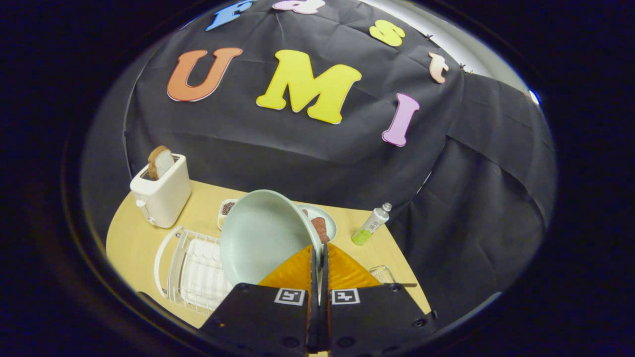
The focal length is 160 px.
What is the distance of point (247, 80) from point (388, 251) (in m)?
0.937

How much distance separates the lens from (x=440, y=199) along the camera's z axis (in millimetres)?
765

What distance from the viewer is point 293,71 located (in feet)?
1.441

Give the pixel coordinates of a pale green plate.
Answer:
[260,235]

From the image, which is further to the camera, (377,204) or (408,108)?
(377,204)

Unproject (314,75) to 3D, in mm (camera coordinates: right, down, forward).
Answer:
(-29, -466, 468)

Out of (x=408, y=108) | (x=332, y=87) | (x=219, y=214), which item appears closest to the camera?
(x=219, y=214)

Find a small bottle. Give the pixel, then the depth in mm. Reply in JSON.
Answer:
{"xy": [372, 225], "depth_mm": 485}

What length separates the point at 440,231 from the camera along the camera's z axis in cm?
71.4

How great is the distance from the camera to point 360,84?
518 mm

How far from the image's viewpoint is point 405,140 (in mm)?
697

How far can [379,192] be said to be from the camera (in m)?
0.872

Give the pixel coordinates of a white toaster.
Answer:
(161, 196)

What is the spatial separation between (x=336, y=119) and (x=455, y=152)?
75.8 centimetres

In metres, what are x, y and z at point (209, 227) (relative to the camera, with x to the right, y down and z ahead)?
(-0.352, 0.162, 0.388)

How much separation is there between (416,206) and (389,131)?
24.05 inches

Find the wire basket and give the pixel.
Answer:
(382, 272)

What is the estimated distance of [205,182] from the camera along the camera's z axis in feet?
2.022

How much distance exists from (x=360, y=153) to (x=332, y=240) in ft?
1.470

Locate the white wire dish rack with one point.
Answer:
(191,270)

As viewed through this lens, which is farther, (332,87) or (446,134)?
(446,134)

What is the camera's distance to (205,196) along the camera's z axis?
0.502 metres

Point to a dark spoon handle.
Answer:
(408, 285)
